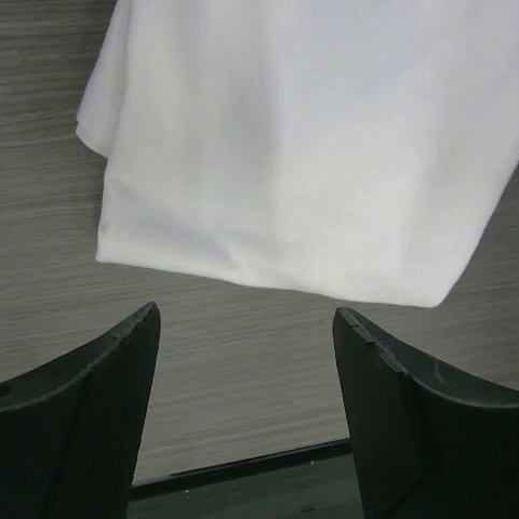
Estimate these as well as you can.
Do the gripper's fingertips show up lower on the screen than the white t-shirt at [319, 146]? Yes.
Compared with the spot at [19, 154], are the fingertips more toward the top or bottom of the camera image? The fingertips are nearer the bottom of the camera image than the spot at [19, 154].
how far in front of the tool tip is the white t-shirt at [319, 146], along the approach Close to 3.9 inches.
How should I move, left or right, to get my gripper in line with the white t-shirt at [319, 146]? Should be right.
